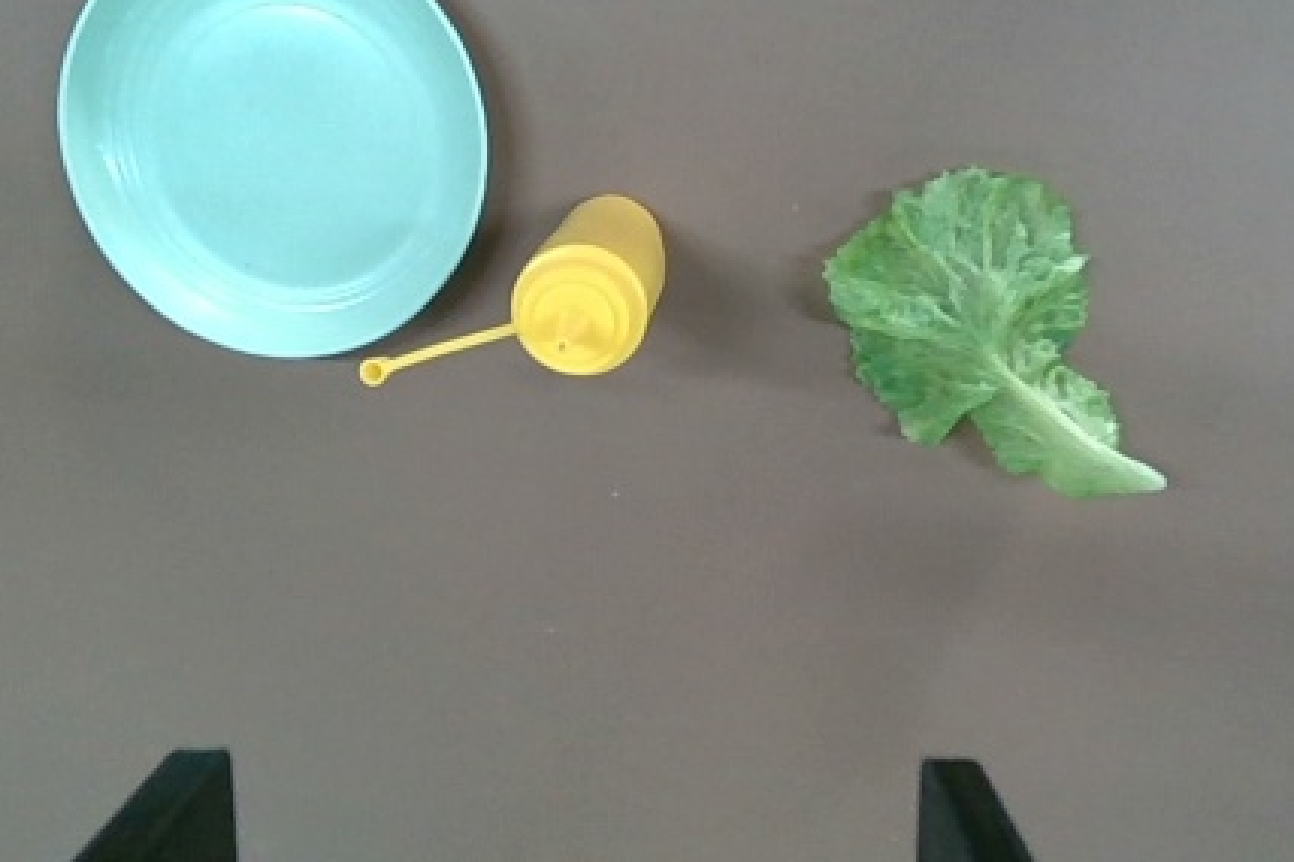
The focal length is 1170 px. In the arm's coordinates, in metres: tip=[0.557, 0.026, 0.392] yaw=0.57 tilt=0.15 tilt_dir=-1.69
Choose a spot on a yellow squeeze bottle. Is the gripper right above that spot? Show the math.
Yellow squeeze bottle: pixel (588, 288)
Where the gripper would land: (713, 290)
Error right in the picture ≈ -0.036 m
Error up in the picture ≈ 0.027 m
Picture right, in the arm's axes = (cos(yaw), sin(yaw)) = (cos(0.57), sin(0.57)) = (0.842, 0.540)
Picture up, in the arm's axes = (-sin(yaw), cos(yaw)) = (-0.540, 0.842)
Move = error right * picture right + error up * picture up = -0.036 * (0.842, 0.540) + 0.027 * (-0.540, 0.842) = (-0.045, 0.003) m
New position = tip + move = (0.557, 0.026) + (-0.045, 0.003) = (0.512, 0.029) m
Distance to move = sqrt((-0.045)^2 + 0.003^2) = 0.045 m
Lined up (within 0.02 m)? 0.045 >= 0.02, so no
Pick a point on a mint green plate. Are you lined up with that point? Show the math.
Mint green plate: pixel (273, 131)
Where the gripper would land: (713, 290)
Error right in the picture ≈ -0.203 m
Error up in the picture ≈ 0.076 m
Picture right, in the arm's axes = (cos(yaw), sin(yaw)) = (cos(0.57), sin(0.57)) = (0.842, 0.540)
Picture up, in the arm's axes = (-sin(yaw), cos(yaw)) = (-0.540, 0.842)
Move = error right * picture right + error up * picture up = -0.203 * (0.842, 0.540) + 0.076 * (-0.540, 0.842) = (-0.212, -0.046) m
New position = tip + move = (0.557, 0.026) + (-0.212, -0.046) = (0.345, -0.020) m
Distance to move = sqrt((-0.212)^2 + (-0.046)^2) = 0.217 m
Lined up (within 0.02 m)? 0.217 >= 0.02, so no
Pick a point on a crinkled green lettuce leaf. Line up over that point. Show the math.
Crinkled green lettuce leaf: pixel (975, 319)
Where the gripper would land: (713, 290)
Error right in the picture ≈ 0.116 m
Error up in the picture ≈ -0.008 m
Picture right, in the arm's axes = (cos(yaw), sin(yaw)) = (cos(0.57), sin(0.57)) = (0.842, 0.540)
Picture up, in the arm's axes = (-sin(yaw), cos(yaw)) = (-0.540, 0.842)
Move = error right * picture right + error up * picture up = 0.116 * (0.842, 0.540) + (-0.008) * (-0.540, 0.842) = (0.102, 0.056) m
New position = tip + move = (0.557, 0.026) + (0.102, 0.056) = (0.659, 0.082) m
Distance to move = sqrt(0.102^2 + 0.056^2) = 0.116 m
Lined up before moving (within 0.02 m)? 0.116 >= 0.02, so no
